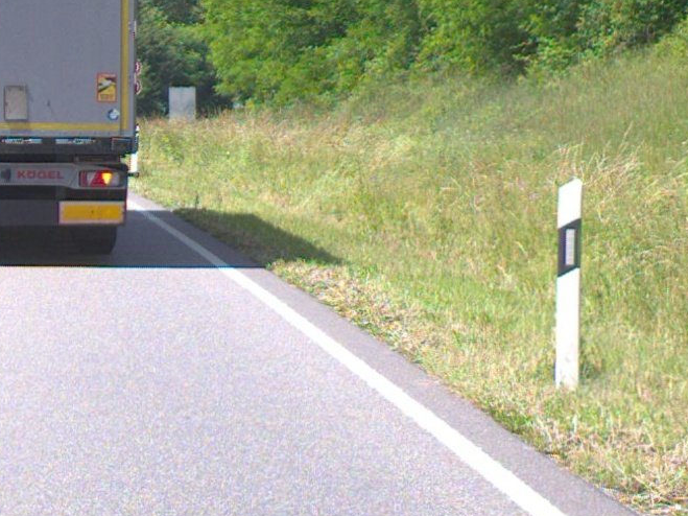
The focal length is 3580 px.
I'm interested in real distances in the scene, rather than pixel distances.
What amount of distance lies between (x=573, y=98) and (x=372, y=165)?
283 inches

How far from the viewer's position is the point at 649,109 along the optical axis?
4706cm

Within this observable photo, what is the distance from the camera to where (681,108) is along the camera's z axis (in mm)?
46206

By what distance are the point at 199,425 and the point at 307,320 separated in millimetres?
7903

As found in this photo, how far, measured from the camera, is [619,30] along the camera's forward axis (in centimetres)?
5695

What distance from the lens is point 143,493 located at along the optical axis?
1360cm

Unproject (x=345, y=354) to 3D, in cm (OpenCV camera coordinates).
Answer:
(0, 56, 2097)

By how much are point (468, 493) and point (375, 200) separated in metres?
29.2

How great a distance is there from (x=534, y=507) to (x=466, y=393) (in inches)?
194

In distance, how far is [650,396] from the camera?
58.8 ft

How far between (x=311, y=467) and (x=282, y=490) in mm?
743

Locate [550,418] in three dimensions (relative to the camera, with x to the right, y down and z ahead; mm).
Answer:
(944, 729, 16549)

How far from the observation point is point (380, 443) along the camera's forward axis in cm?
1574

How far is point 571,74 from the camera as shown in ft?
187

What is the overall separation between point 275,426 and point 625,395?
211cm

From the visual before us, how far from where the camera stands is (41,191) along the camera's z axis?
33.2 metres

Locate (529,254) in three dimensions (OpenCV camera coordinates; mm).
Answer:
(1550, -29, 30054)

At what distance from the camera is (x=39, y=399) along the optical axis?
17696 mm
